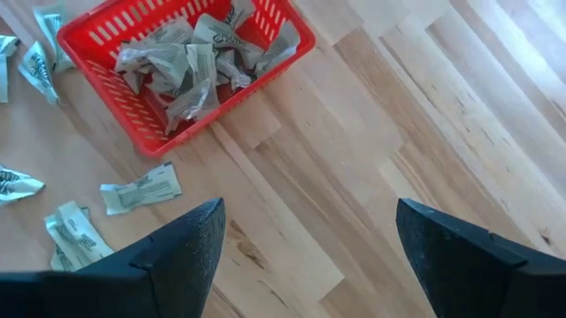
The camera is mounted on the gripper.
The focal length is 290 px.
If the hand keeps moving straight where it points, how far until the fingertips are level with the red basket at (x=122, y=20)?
147 mm or so.

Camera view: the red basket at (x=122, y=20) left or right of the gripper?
Left, that's it.

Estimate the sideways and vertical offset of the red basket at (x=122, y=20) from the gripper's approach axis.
The gripper should go 138 mm left and 79 mm up.

